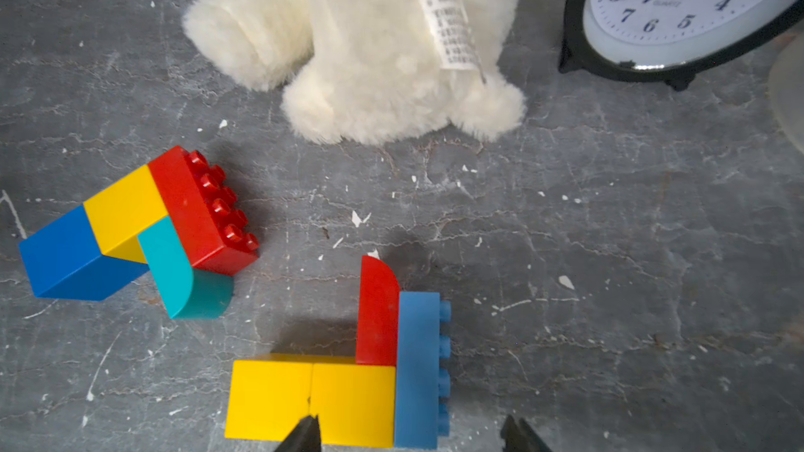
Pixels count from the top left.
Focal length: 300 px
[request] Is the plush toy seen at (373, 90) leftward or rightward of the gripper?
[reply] I'm going with left.
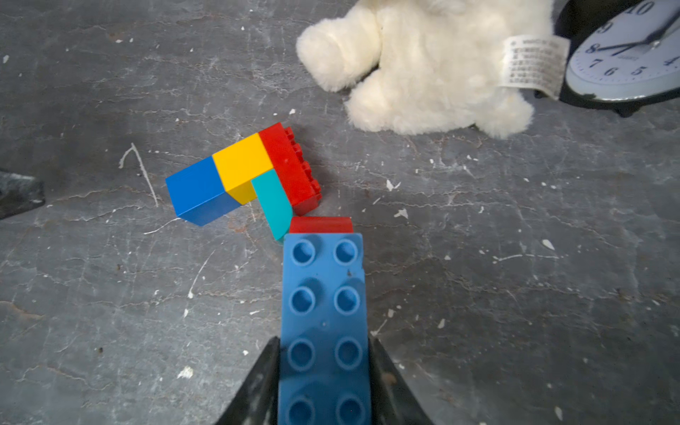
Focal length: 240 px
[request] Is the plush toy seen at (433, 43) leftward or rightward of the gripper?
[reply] I'm going with right.
